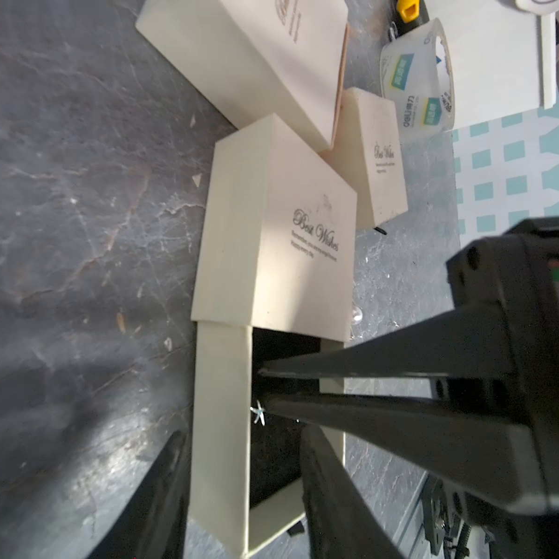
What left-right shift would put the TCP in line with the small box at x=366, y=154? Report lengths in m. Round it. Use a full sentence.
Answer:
The left/right gap between the gripper fingers and the small box at x=366, y=154 measures 0.07 m to the right.
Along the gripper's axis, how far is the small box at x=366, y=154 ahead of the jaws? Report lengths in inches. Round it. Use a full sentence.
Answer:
In the gripper's forward direction, the gap from the tips to the small box at x=366, y=154 measures 5 in.
